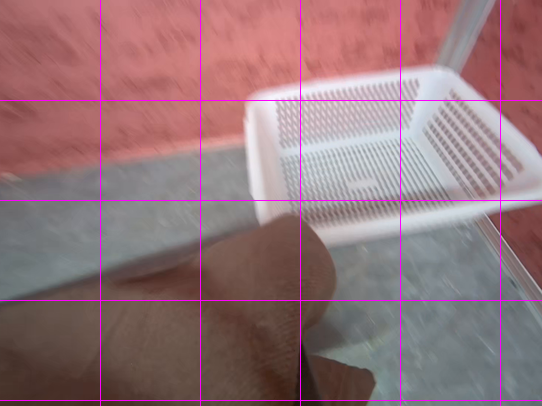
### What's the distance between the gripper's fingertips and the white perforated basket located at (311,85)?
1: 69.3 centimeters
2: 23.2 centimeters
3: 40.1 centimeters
3

